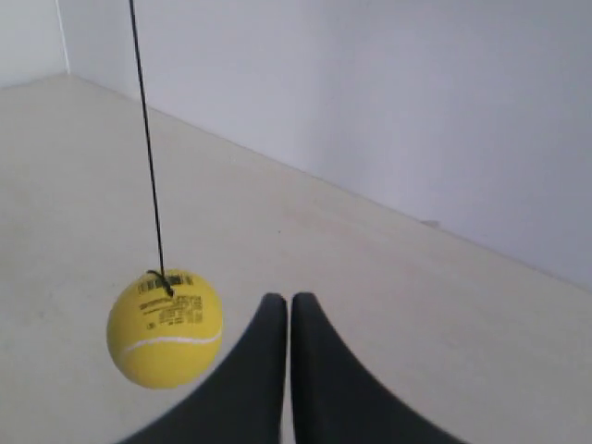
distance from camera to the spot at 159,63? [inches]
It's 30.5 inches away.
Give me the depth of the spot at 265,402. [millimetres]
That's 69 millimetres.
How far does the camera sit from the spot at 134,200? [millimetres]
The camera is 587 millimetres from the spot at 134,200.
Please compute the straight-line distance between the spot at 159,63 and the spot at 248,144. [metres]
Straight line: 0.215 metres.
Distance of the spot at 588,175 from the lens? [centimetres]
Roughly 44.4 centimetres.
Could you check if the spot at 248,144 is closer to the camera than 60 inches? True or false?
true
